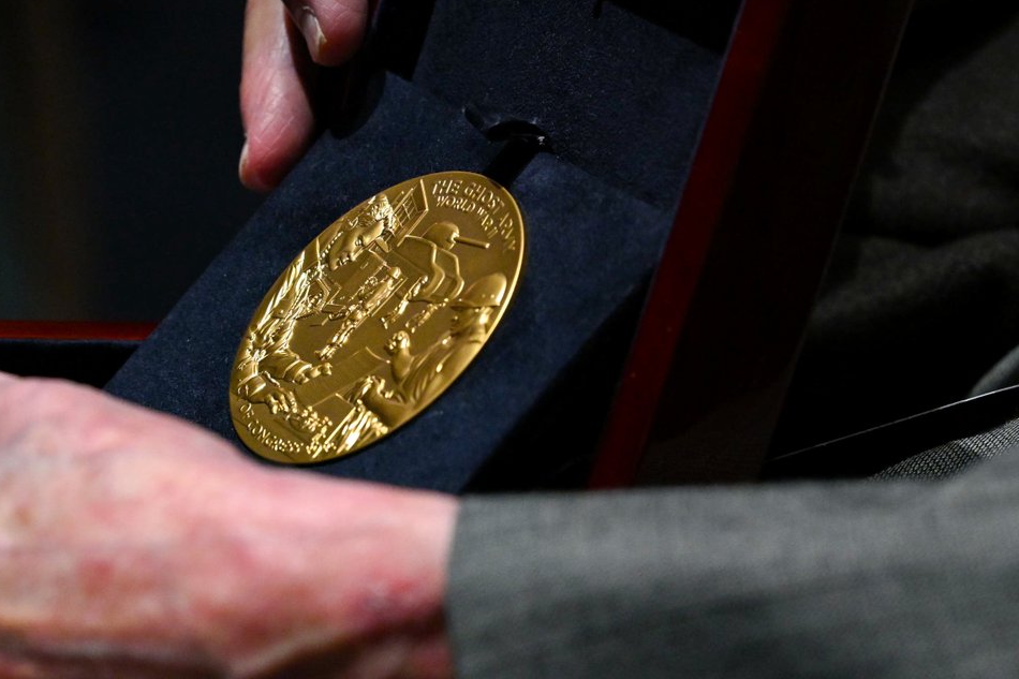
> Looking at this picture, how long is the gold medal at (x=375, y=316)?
That's around 7.5 cm.
